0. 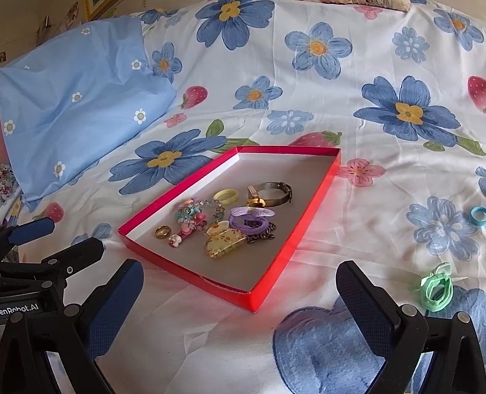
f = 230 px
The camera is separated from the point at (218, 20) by 22.7 inches.
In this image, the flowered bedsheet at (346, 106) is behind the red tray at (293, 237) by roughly 12.2 inches.
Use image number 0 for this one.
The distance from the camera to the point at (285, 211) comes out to 11.2 inches.
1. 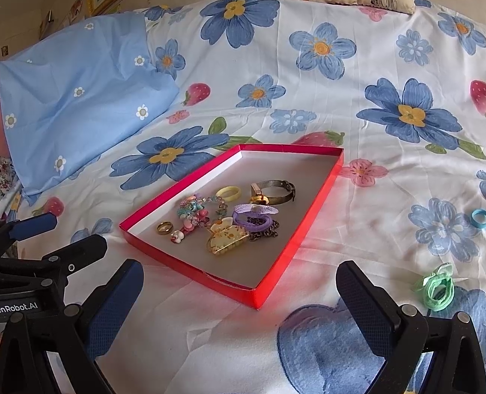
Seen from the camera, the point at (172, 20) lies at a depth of 26.6 inches.
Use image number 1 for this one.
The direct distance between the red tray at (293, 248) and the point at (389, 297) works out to 5.5 inches.
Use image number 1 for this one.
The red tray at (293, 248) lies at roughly 8.2 inches from the camera.
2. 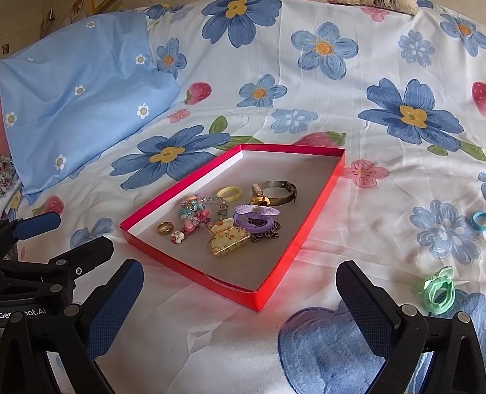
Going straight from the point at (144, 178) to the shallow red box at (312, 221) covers 13.5 inches.
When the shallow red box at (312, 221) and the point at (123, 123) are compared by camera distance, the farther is the point at (123, 123).
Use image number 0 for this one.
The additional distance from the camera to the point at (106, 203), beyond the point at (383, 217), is 6.1 inches.
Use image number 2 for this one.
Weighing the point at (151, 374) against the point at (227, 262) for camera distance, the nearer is the point at (151, 374).
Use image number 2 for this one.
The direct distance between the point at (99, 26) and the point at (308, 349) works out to 45.6 inches.
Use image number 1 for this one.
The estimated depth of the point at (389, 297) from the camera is 2.8 inches.
